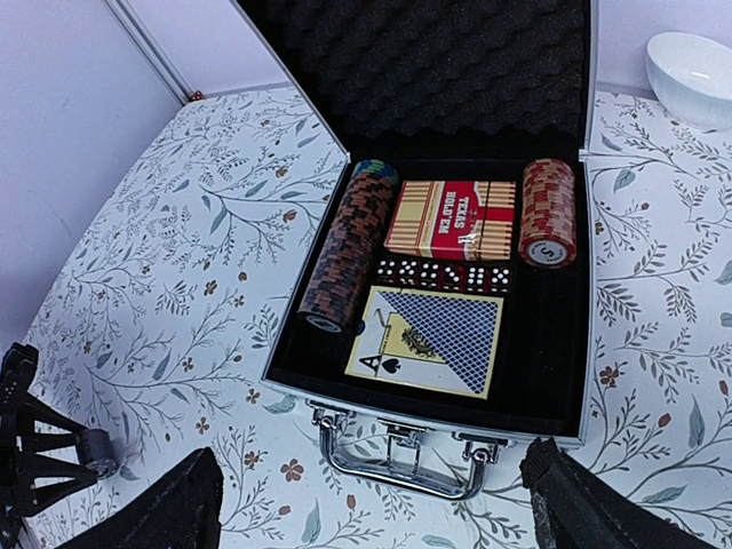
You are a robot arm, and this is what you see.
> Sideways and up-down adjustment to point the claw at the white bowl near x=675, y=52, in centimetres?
Right: 30.1 cm, up: 17.4 cm
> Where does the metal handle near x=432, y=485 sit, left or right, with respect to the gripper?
Right
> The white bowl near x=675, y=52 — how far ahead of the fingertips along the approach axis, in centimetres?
25.9 cm
